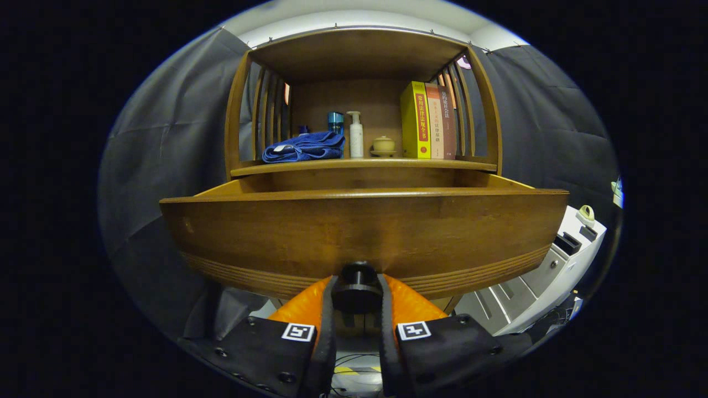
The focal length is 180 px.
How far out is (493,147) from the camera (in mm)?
274

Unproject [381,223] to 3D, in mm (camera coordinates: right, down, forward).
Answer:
(19, 16, 149)

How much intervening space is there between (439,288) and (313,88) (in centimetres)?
78.2

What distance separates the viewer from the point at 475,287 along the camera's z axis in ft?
0.542

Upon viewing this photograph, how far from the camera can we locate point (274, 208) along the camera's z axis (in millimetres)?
145

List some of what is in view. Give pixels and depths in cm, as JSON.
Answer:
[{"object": "blue towel", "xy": [304, 147], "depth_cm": 38.1}, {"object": "countertop", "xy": [362, 164], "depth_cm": 30.0}]

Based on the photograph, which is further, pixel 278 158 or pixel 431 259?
pixel 278 158

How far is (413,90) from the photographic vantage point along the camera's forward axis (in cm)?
40.0

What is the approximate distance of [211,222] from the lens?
5.95 inches

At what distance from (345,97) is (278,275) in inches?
26.64

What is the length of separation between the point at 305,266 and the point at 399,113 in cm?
65.0

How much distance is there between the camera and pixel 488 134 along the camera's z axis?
0.279 meters

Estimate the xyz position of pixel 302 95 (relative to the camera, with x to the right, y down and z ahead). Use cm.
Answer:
(-21.8, -49.6, 55.8)

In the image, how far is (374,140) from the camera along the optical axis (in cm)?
55.3

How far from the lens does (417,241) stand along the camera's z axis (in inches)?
6.06

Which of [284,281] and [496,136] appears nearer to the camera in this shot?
[284,281]

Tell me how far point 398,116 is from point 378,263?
618 millimetres
